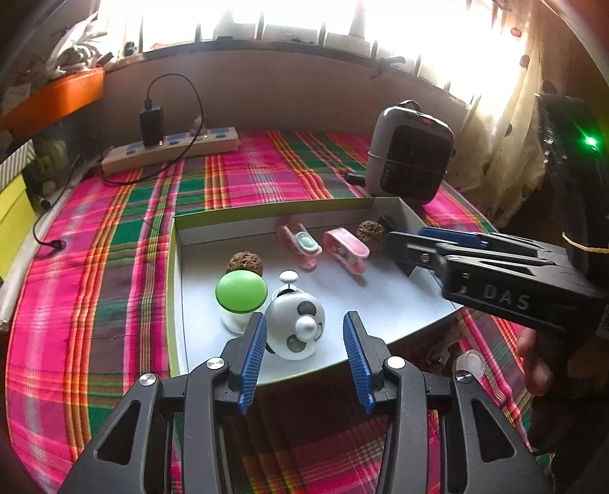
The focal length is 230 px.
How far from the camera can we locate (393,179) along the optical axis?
11.06 inches

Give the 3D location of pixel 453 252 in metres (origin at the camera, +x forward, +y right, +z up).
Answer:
(0.099, 0.074, 0.003)

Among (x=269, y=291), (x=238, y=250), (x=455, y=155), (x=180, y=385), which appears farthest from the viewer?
(x=455, y=155)

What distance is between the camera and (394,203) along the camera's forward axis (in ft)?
0.835

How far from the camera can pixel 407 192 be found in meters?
0.293

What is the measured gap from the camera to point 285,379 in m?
0.104

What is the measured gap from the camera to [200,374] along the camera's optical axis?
70 mm

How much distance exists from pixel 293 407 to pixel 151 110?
1.436 feet

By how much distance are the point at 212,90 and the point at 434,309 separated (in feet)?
1.812

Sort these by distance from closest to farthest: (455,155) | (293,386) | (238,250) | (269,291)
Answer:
(293,386)
(269,291)
(238,250)
(455,155)

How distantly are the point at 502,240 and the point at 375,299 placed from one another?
0.382ft

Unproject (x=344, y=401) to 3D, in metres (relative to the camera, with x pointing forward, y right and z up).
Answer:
(0.132, 0.026, -0.094)

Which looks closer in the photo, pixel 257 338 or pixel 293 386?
pixel 257 338

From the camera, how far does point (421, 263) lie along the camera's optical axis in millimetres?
123

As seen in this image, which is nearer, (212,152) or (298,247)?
(298,247)

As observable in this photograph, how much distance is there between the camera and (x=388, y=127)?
0.241m

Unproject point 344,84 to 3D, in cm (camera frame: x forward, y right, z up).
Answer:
(44.0, 9.6, 41.4)

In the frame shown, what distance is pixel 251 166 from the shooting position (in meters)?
0.327

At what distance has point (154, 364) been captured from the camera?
0.411 ft

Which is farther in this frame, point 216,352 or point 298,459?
point 216,352

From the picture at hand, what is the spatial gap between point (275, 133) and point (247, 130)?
0.064 meters

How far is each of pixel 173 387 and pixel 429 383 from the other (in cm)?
9.4

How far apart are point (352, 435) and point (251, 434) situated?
0.208ft
